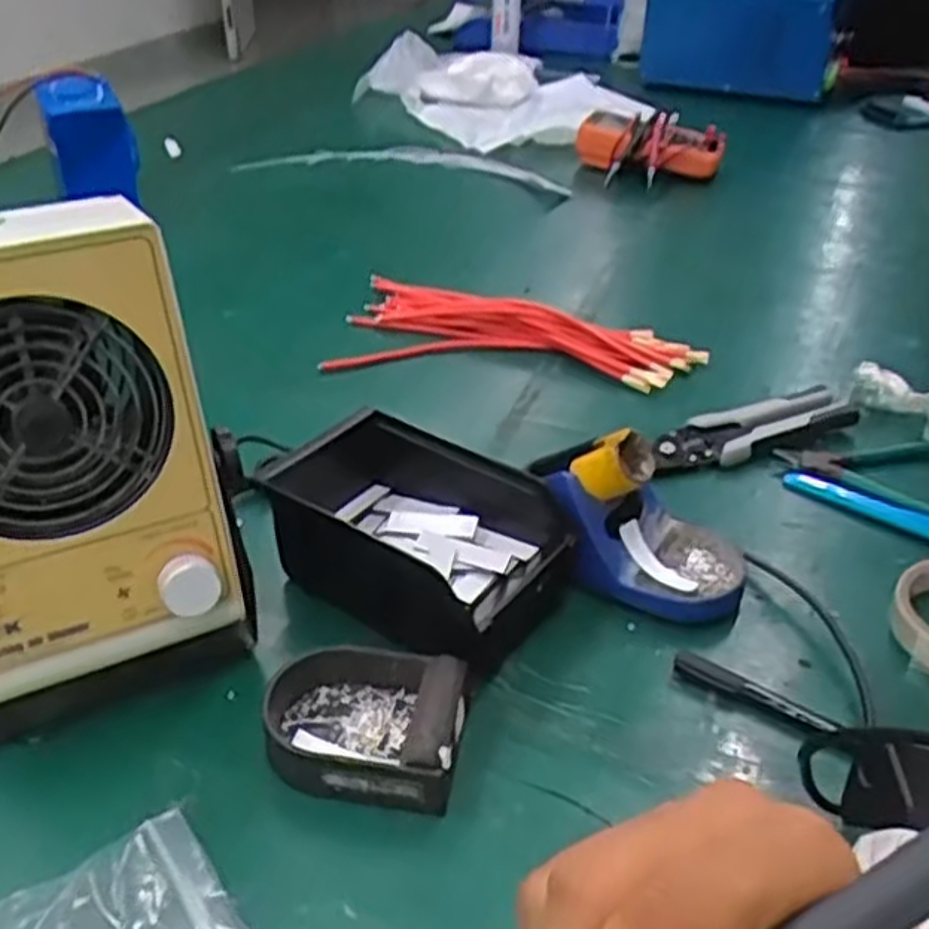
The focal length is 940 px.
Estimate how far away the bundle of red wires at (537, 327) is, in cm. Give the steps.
Endpoints: (355, 327), (708, 351)
True span ≈ 31.5 cm
Apparent span = sqrt((708 - 355)^2 + (351 - 327)^2) = 354 px
Depth = focal length * true span / apparent span = 940 * 31.5 / 354 = 83.6 cm
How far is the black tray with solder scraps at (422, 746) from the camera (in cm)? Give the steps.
Endpoints: (262, 728), (463, 728)
True span ≈ 10.3 cm
Apparent span = 463 - 262 = 201 px
Depth = focal length * true span / apparent span = 940 * 10.3 / 201 = 48.2 cm
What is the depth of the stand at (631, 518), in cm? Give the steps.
Endpoints: (562, 451), (710, 624)
True span ≈ 13.9 cm
Apparent span = sqrt((710 - 562)^2 + (624 - 451)^2) = 228 px
Depth = focal length * true span / apparent span = 940 * 13.9 / 228 = 57.3 cm
